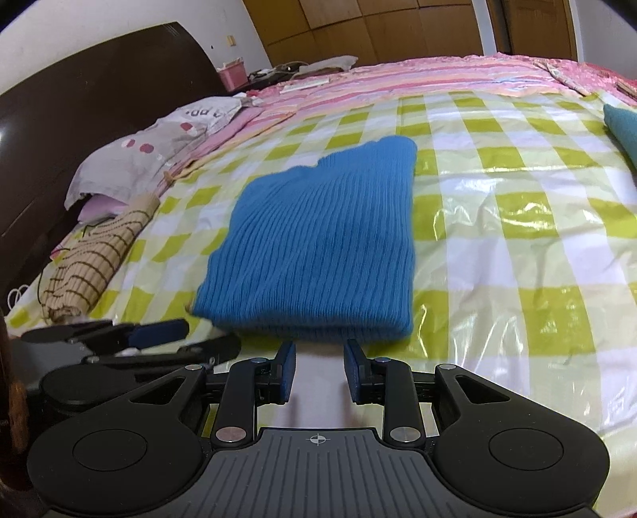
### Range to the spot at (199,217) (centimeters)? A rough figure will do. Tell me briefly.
Roughly 42 centimeters from the viewpoint.

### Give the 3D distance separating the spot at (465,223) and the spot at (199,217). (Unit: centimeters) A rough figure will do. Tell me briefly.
Somewhere around 36 centimeters.

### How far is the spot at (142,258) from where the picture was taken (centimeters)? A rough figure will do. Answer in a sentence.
The depth is 39 centimeters.

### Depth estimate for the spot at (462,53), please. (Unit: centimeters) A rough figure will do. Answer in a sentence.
I'd say 156 centimeters.

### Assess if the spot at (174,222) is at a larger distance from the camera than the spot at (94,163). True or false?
False.

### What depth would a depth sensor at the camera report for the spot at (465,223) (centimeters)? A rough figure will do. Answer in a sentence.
I'd say 24 centimeters.

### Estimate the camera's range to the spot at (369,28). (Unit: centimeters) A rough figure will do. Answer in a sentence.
The spot at (369,28) sits about 160 centimeters away.

